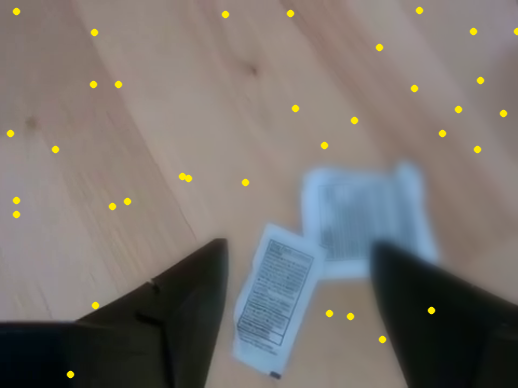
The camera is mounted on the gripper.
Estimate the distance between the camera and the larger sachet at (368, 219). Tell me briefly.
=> Roughly 6.0 inches.
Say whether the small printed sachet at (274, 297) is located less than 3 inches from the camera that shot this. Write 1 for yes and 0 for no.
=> 0
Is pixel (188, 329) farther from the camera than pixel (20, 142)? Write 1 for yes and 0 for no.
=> 0
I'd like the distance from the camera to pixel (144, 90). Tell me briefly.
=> It's about 7.0 inches away.
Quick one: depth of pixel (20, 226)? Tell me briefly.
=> 7.1 inches from the camera.
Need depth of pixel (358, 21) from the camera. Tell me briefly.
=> The camera is 6.5 inches from pixel (358, 21).
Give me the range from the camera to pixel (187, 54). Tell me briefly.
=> 7.0 inches or so.
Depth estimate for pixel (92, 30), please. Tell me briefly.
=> I'd estimate 7.4 inches.
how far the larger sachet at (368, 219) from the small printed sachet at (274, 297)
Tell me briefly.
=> Roughly 2.1 inches in a straight line.
